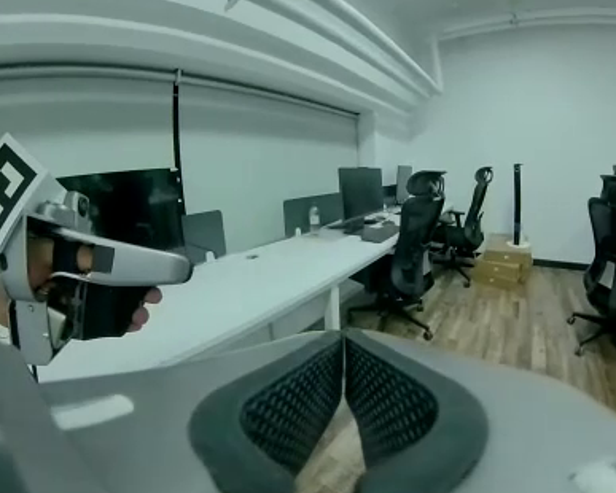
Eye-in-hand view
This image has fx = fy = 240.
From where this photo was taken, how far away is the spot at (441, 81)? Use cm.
197.2 cm
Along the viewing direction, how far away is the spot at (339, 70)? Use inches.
61.7 in
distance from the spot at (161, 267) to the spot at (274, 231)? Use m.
1.584 m
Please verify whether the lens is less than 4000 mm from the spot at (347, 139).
Yes
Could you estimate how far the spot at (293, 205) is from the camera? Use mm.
1500 mm
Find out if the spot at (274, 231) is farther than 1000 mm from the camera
Yes
